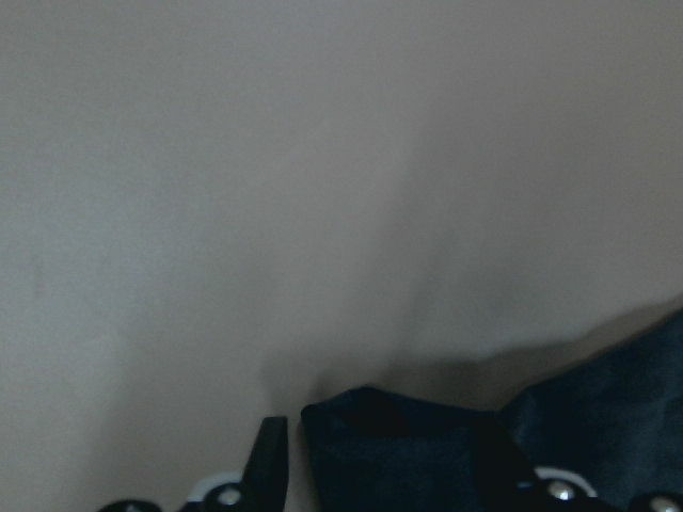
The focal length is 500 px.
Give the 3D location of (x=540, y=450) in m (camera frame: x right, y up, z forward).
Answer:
(0.096, -0.093, 0.239)

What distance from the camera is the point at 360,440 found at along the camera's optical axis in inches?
8.41

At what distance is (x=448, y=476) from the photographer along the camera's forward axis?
0.214m

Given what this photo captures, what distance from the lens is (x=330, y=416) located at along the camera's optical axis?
0.216 meters

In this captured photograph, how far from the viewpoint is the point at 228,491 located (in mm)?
108

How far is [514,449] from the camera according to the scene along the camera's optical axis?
12.3 cm

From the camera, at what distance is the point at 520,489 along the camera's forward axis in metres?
0.108

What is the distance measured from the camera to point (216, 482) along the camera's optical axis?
111 millimetres

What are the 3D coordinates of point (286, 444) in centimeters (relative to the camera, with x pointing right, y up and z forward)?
(-1.6, -5.4, 14.3)

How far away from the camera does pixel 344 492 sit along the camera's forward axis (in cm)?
21.5

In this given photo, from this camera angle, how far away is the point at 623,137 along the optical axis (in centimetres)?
27.1
